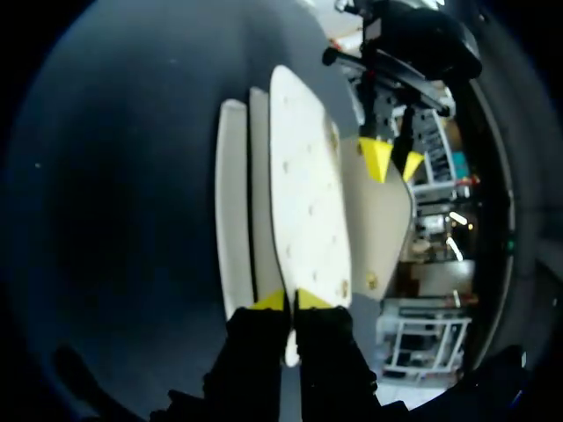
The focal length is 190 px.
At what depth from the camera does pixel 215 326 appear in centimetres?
11.4

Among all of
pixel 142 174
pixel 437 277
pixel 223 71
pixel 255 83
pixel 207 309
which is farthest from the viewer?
pixel 437 277

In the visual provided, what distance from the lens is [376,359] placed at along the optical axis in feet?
7.28

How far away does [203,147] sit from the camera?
123 millimetres

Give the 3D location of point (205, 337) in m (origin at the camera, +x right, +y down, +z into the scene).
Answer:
(-0.062, 0.086, 0.106)

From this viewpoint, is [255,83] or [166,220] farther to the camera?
[255,83]

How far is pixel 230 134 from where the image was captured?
138 millimetres

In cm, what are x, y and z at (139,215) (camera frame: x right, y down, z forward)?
(-9.1, -0.2, 8.6)

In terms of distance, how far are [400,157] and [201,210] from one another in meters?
0.18

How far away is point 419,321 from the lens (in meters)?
2.31

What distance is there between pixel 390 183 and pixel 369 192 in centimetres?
2.4

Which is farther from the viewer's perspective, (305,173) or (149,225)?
(305,173)

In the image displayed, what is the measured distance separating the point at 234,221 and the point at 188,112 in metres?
0.09

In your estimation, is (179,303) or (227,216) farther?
(227,216)

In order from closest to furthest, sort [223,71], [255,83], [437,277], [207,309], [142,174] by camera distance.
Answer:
[142,174] < [207,309] < [223,71] < [255,83] < [437,277]

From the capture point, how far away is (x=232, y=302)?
12.5cm

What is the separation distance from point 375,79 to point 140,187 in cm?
19.2

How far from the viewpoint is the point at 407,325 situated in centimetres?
251.5

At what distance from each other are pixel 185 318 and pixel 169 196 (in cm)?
8.2

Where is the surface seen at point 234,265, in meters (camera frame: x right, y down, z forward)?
(-0.042, 0.035, 0.131)

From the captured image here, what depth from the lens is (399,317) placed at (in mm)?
2576

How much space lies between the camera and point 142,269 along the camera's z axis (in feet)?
0.27

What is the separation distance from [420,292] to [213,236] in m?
5.50
